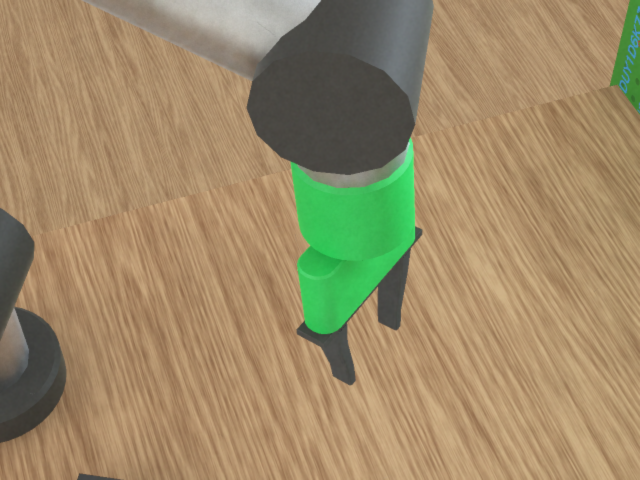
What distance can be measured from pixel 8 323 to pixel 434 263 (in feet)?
1.230

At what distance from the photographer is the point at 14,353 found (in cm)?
93.1

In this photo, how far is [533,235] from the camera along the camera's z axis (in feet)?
3.559

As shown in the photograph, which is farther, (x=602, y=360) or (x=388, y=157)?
(x=602, y=360)

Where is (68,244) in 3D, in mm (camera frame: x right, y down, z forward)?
(-227, 4, 1085)

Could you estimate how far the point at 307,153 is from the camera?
0.656 meters

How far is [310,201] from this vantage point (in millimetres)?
711

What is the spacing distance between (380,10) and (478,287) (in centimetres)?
46.4

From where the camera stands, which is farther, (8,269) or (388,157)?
(8,269)

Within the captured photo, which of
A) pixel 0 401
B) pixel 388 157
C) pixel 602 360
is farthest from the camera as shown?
pixel 602 360

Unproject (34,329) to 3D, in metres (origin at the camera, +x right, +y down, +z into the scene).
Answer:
(-0.234, 0.073, 0.981)

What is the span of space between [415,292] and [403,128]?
43.0 centimetres

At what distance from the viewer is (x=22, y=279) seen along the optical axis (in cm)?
90.1

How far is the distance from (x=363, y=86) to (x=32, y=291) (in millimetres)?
532

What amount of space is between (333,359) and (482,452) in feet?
0.624

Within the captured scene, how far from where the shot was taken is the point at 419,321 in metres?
1.025

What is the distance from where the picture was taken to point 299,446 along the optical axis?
948 mm

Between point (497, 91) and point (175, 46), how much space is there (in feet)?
2.087

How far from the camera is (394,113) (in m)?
0.623

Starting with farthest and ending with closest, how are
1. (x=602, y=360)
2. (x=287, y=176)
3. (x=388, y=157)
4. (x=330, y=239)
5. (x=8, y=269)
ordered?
(x=287, y=176) > (x=602, y=360) > (x=8, y=269) > (x=330, y=239) > (x=388, y=157)

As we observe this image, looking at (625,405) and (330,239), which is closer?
(330,239)

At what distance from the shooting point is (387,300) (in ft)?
2.810

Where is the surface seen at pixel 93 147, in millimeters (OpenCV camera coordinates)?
(-413, -169, 2189)
